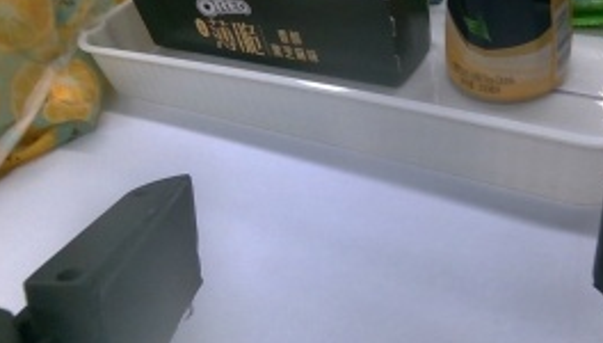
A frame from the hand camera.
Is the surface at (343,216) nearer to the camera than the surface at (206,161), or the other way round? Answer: surface at (343,216)
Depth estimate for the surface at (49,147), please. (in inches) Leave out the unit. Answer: 11.8
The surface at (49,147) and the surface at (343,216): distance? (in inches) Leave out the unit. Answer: 7.4
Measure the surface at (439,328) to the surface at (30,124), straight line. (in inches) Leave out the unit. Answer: 9.7
